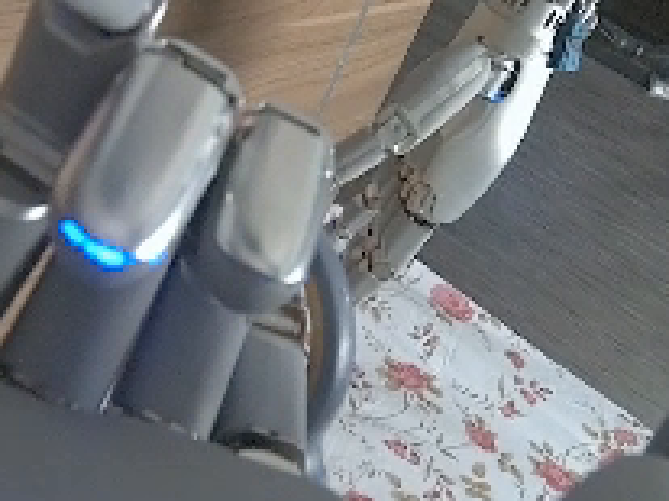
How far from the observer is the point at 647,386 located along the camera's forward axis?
2.052 m

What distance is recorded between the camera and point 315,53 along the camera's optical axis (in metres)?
0.643

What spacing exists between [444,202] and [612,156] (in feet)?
5.278

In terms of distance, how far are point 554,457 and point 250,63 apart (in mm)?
840

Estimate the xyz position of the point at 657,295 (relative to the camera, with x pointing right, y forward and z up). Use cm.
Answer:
(78.7, 197.1, -10.5)

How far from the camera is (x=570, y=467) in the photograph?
3.783ft

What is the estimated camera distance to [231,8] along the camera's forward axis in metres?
0.461

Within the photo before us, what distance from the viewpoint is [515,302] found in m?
2.099

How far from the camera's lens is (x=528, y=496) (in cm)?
107.0

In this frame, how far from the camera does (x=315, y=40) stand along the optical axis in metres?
0.625

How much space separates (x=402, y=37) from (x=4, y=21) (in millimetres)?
619

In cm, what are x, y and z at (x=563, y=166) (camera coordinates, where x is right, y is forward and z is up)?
(56.1, 194.8, 19.8)

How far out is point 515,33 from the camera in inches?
15.71

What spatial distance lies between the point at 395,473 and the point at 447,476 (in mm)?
82

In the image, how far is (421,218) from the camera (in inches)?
17.11

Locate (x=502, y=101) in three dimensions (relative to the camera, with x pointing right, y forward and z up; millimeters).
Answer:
(86, 406, 74)
